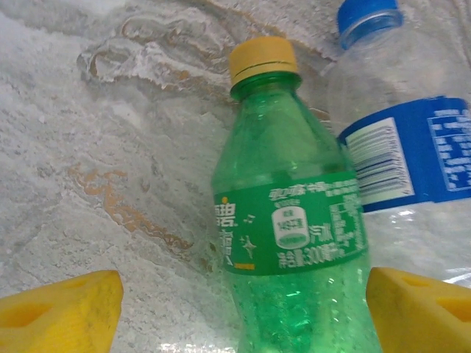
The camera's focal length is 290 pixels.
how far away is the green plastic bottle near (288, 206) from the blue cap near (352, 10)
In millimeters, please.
114 mm
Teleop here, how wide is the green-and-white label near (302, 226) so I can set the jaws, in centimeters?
3 cm
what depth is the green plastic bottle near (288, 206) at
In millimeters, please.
99 mm
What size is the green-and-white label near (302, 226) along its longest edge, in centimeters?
5 cm
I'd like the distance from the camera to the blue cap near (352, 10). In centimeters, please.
15 cm
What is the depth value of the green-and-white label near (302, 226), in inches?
4 in
